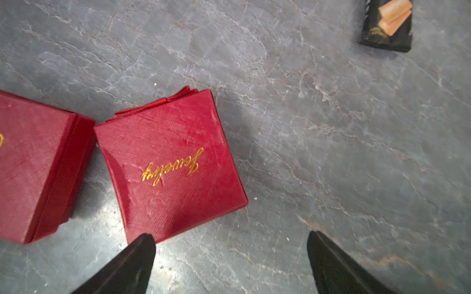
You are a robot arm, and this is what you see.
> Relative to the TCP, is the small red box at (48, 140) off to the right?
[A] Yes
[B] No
[B] No
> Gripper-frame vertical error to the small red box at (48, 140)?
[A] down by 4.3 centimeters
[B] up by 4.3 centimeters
[B] up by 4.3 centimeters
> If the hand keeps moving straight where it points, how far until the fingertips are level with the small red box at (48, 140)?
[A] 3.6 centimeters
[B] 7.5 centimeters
[A] 3.6 centimeters
